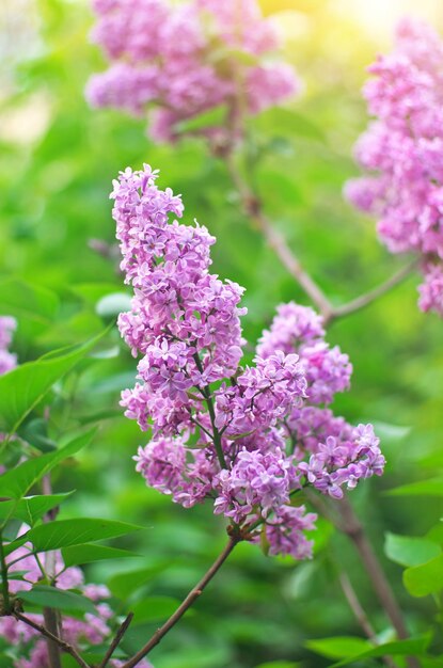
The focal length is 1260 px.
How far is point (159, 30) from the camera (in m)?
0.797
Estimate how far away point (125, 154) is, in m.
1.041
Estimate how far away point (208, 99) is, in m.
0.809
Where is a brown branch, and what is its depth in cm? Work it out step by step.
Position in the image: (277, 239)
Edge pixels: (223, 156), (328, 318)
Apparent size = √((328 - 223)² + (318 - 156)²) = 193 px
True size ≈ 12.0 cm
Distance from the camera = focal length × true size / apparent size = 1260 × 12.0 / 193 = 78.3 cm
